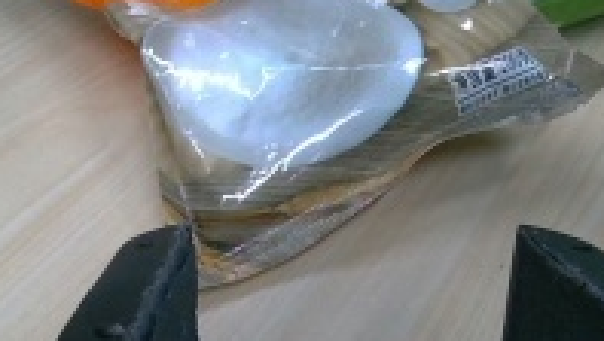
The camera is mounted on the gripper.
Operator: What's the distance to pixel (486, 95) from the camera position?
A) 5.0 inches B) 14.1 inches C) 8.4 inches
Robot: C
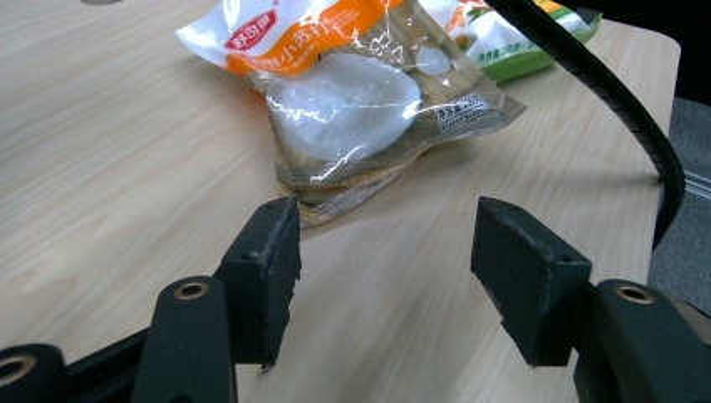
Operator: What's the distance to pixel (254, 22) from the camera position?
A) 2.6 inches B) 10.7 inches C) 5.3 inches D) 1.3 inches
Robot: B
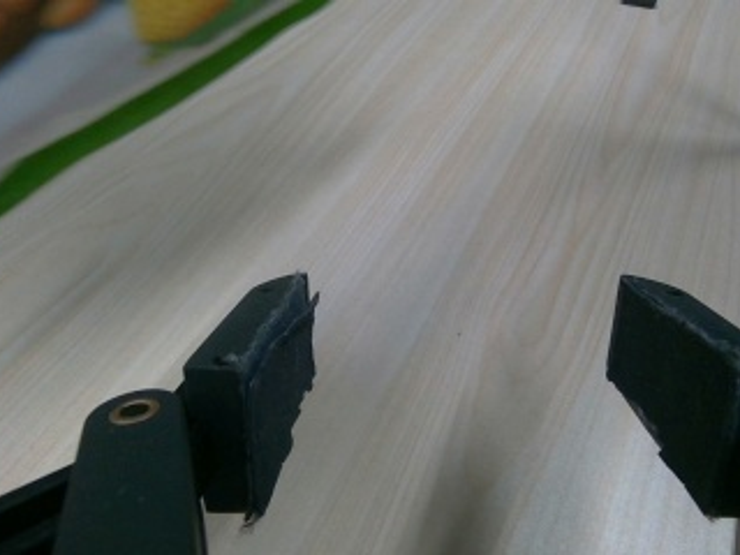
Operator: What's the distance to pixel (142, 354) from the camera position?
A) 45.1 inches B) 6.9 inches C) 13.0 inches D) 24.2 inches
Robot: B
